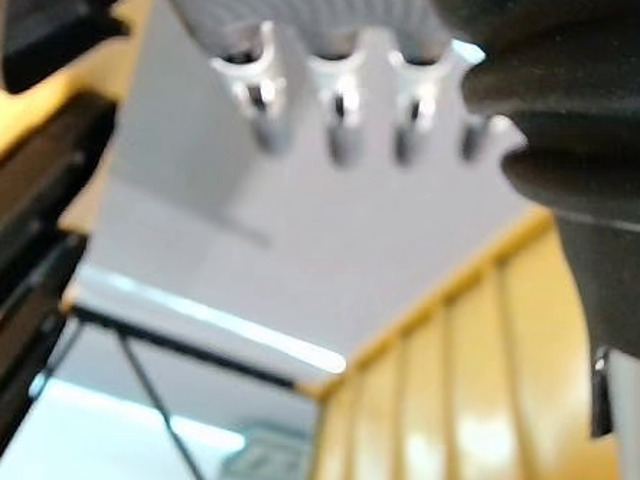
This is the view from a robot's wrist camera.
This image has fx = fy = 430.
Quick sanity check: the spot at pixel column 69, row 198 more than 69 cm out from the camera?
Answer: No.
Checking: how far is the spot at pixel column 113, row 39 from my camera right now?
Answer: About 38.4 cm.
From the spot at pixel column 626, row 317, how far is the spot at pixel column 69, row 198?
Answer: Estimated: 57.6 cm.
Tell me the distance from the camera to the spot at pixel column 513, row 78.
Answer: Roughly 6.5 cm from the viewpoint.
Give an estimate of the distance between the spot at pixel column 229, row 10 and the spot at pixel column 113, row 39.
Answer: My estimate is 33.9 cm.
Which one's nearer, the spot at pixel column 636, row 247 or the spot at pixel column 97, row 117?
Answer: Pretty sure it's the spot at pixel column 636, row 247.
Depth estimate for the spot at pixel column 229, row 10, please.
Answer: Maybe 10.1 cm.
please estimate depth for the spot at pixel column 626, row 317
Answer: Close to 7.4 cm.
